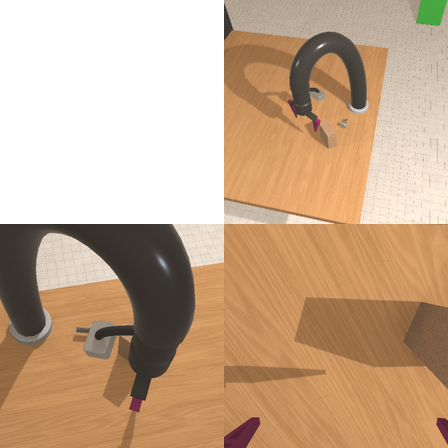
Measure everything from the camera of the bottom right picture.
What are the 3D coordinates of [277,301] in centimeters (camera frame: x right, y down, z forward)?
(-4.8, -2.9, 17.1)

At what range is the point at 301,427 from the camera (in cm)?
20.1

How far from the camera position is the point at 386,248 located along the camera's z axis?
154 mm

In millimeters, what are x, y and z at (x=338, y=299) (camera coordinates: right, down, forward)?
(3, -31, 166)

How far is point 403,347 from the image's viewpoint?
17.2 cm

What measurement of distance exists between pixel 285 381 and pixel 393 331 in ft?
0.364

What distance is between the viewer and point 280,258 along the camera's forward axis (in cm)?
16.3

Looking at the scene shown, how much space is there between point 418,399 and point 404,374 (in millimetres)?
31

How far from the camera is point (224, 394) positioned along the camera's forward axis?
0.197 metres

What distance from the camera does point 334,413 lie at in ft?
0.636

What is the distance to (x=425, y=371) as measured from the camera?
176 millimetres

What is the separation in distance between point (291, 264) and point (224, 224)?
5.5 centimetres

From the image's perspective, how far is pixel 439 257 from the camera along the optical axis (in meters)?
0.152

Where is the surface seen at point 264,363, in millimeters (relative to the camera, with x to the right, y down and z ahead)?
(-65, 26, 186)

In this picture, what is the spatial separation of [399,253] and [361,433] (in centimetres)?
17.4

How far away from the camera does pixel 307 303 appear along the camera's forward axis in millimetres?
169
